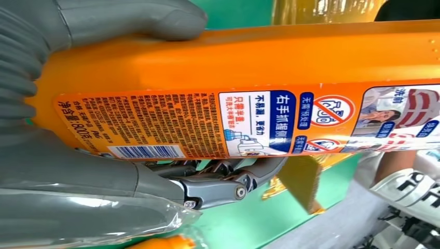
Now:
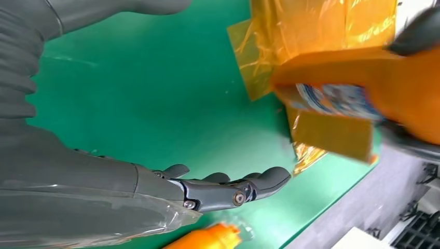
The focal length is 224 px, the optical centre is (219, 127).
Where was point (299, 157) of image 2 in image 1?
[271, 184]
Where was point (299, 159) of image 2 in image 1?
[271, 185]
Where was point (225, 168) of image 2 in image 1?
hidden
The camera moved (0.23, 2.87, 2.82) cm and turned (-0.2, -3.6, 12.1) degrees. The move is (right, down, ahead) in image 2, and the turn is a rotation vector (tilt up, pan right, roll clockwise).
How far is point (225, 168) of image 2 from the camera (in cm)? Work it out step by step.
Same point in image 1: hidden, so can't triangulate
Depth ≈ 31.1 cm
